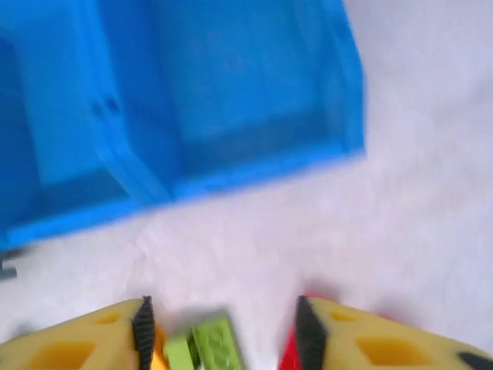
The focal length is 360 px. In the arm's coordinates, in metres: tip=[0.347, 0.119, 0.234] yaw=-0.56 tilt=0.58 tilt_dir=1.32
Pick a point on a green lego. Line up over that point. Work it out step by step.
Green lego: pixel (215, 356)
Spot straight below the gripper: (273, 245)
Gap right in the picture: about -0.050 m
Gap up in the picture: about -0.092 m
Picture right, in the arm's axes = (cos(yaw), sin(yaw)) = (cos(-0.56), sin(-0.56)) = (0.847, -0.531)
Picture up, in the arm's axes = (-sin(yaw), cos(yaw)) = (0.531, 0.847)
Move = gap right * picture right + gap up * picture up = -0.050 * (0.847, -0.531) + (-0.092) * (0.531, 0.847) = (-0.091, -0.051) m
Target = tip + move = (0.347, 0.119) + (-0.091, -0.051) = (0.256, 0.068) m
Length of the move = sqrt((-0.091)^2 + (-0.051)^2) = 0.104 m
Lined up before the move (within 0.02 m)? 0.104 >= 0.02, so no
